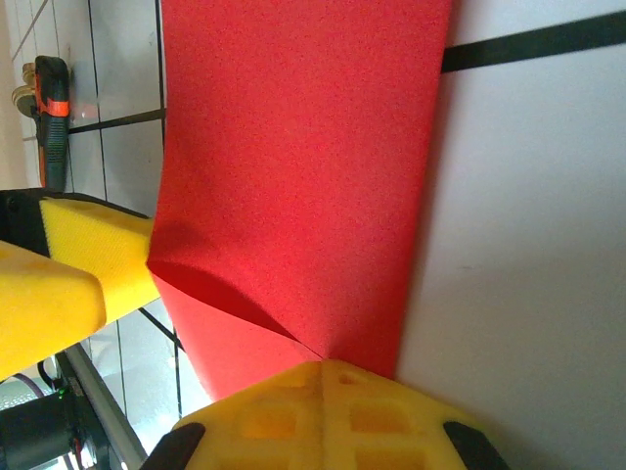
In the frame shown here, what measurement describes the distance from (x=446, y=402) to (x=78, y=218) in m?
0.137

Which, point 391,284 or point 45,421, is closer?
point 391,284

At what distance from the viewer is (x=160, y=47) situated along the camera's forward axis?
151mm

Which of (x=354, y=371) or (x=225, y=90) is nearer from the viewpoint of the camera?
(x=354, y=371)

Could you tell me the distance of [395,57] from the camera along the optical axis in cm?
6.9

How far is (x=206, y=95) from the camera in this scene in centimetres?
11.2

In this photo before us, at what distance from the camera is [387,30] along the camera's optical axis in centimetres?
7.0

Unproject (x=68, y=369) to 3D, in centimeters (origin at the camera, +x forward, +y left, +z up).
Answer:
(43.1, 27.4, -14.7)

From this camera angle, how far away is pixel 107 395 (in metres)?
0.326

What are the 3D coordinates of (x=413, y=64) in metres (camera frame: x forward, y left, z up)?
(0.068, -0.018, 0.031)

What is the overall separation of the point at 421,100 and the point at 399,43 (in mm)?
11

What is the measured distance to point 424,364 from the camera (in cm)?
7.6

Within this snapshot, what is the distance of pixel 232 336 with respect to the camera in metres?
0.120

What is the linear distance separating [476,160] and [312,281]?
0.046m

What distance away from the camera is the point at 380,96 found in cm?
7.3

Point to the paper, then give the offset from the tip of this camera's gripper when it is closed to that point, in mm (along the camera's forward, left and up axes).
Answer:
(293, 147), offset (-3, 6, 56)

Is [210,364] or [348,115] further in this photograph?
[210,364]

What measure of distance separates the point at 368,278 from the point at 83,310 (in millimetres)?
72
